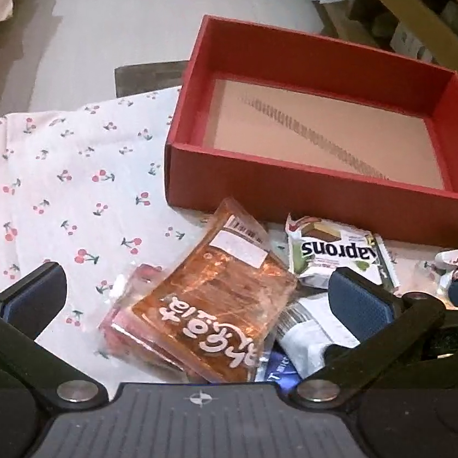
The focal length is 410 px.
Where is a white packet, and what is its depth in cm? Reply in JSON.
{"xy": [320, 245], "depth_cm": 27.1}
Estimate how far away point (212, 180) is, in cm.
28.5
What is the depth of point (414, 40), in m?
0.718
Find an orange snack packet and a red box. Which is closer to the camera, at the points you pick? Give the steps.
Orange snack packet: pixel (211, 314), depth: about 21.1 cm
Red box: pixel (233, 50), depth: about 40.2 cm
Compare the depths: 21.1 < 40.2
Closer: orange snack packet
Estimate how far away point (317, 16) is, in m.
1.143
